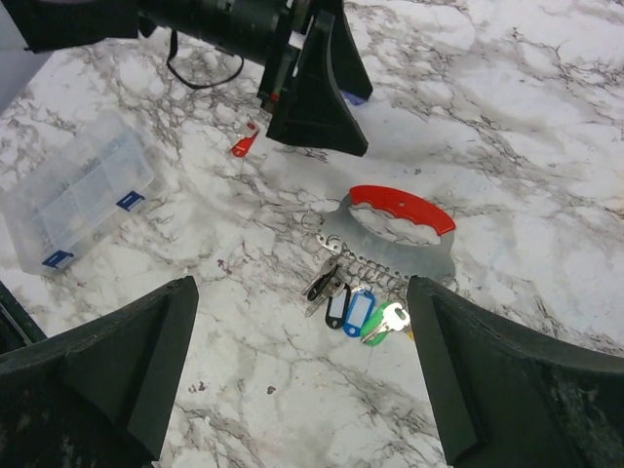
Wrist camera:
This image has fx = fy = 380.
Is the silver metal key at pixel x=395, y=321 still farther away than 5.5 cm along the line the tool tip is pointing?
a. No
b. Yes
b.
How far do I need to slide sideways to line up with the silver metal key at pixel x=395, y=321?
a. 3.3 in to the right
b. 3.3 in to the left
a.
